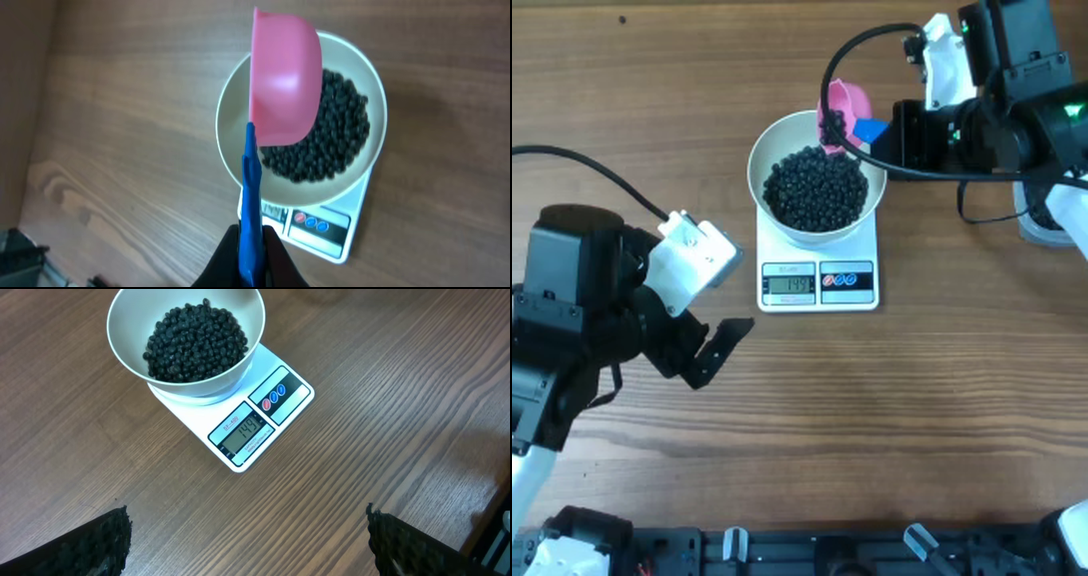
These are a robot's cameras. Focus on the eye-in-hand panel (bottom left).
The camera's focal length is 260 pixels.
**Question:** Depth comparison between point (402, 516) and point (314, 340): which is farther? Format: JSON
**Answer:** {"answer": "point (314, 340)"}

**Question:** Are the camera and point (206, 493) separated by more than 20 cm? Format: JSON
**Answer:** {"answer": true}

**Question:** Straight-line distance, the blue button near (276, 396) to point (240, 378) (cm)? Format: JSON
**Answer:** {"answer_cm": 5.3}

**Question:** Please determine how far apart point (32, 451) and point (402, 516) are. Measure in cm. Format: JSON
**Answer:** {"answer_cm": 47.7}

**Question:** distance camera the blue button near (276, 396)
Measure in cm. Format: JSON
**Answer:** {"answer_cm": 33.7}

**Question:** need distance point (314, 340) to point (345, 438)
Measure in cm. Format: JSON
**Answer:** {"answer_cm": 15.7}

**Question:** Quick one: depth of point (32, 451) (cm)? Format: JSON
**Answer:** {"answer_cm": 33.1}

